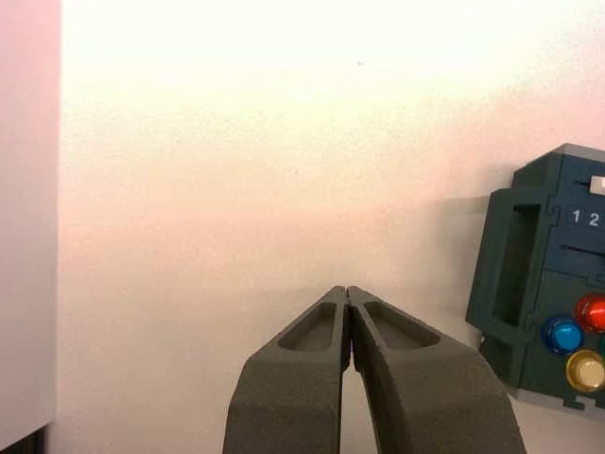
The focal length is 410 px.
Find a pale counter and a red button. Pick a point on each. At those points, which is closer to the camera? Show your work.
Pale counter: pixel (205, 237), depth ≈ 44.1 cm
Red button: pixel (596, 313), depth ≈ 32.1 cm
Depths: 32.1 < 44.1
Closer to the camera: red button
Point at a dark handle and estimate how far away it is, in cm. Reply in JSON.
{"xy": [509, 266], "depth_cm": 37.2}
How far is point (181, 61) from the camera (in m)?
0.459
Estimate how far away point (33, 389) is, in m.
0.399
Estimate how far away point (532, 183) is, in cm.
37.0
